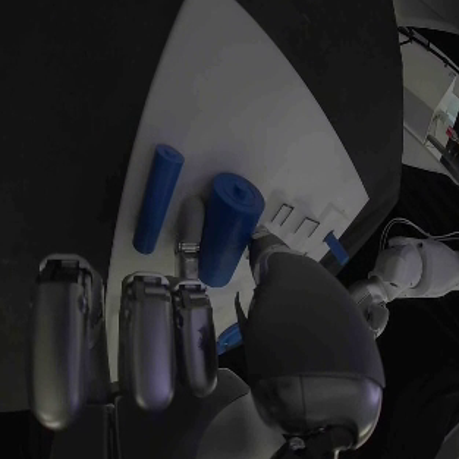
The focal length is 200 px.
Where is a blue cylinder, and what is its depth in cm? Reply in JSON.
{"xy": [167, 164], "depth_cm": 8.5}
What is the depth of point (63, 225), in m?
0.095
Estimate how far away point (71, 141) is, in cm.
7.1
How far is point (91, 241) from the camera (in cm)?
11.1
